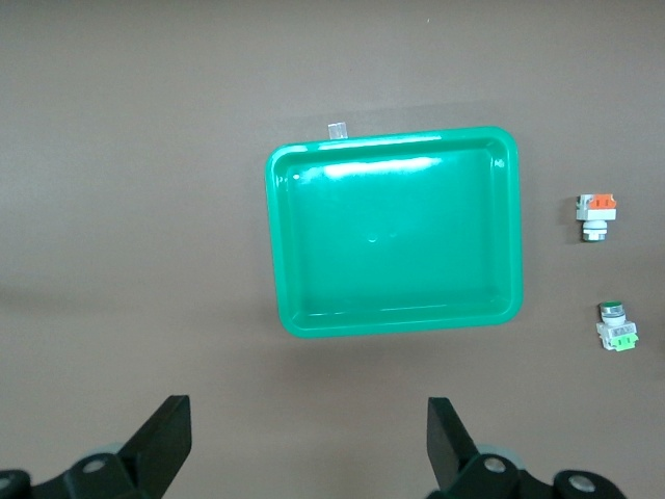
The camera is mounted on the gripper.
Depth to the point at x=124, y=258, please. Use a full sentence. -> The point at x=124, y=258 sits 0.587 metres from the camera.
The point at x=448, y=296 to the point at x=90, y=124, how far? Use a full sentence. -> Measured point to point, the point at x=448, y=296 and the point at x=90, y=124 are 0.561 metres apart.
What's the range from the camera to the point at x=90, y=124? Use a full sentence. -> The distance from the camera to the point at x=90, y=124 is 0.561 metres.
